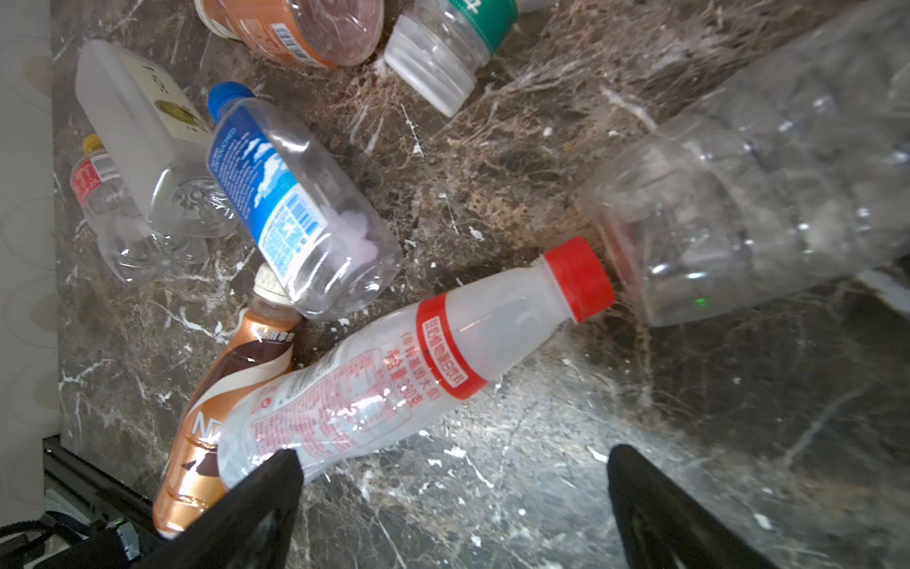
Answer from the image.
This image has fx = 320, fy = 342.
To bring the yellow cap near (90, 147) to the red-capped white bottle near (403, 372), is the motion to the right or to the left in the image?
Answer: right
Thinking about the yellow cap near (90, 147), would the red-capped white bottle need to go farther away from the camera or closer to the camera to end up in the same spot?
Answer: farther
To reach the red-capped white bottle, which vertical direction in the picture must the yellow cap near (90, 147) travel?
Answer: down
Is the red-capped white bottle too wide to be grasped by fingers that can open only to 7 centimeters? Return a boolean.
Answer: False
